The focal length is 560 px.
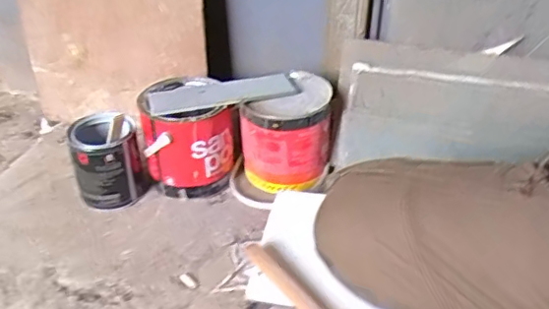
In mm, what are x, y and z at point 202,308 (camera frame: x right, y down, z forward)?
(-97, 207, 754)

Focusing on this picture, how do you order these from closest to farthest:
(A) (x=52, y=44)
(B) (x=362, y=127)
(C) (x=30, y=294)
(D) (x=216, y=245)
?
(C) (x=30, y=294) < (D) (x=216, y=245) < (B) (x=362, y=127) < (A) (x=52, y=44)

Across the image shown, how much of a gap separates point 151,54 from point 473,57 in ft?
1.916

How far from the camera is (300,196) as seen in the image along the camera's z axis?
0.892 m

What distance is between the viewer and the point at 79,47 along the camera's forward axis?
3.440ft

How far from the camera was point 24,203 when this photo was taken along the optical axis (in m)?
0.928

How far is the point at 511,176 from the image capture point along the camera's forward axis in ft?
1.558

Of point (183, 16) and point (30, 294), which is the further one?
point (183, 16)

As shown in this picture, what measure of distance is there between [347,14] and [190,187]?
410 mm

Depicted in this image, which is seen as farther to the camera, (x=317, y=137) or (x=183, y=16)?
(x=183, y=16)

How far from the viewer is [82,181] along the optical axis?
882 millimetres

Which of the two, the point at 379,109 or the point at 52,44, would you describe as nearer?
the point at 379,109

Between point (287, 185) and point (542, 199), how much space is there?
1.762ft

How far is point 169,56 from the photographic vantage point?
1055mm

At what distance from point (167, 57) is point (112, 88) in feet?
0.398

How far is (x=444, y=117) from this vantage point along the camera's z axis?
0.934 metres

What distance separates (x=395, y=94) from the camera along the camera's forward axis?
0.946 metres

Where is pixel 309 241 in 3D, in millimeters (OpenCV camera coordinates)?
(50, 124, 799)

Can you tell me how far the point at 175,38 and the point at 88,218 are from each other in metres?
0.367

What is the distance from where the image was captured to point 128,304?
760 mm

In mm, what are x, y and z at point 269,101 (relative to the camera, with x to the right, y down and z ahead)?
(-9, -86, 919)

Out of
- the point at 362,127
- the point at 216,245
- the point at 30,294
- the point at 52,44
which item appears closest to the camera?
the point at 30,294

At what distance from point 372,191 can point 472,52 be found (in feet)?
1.756
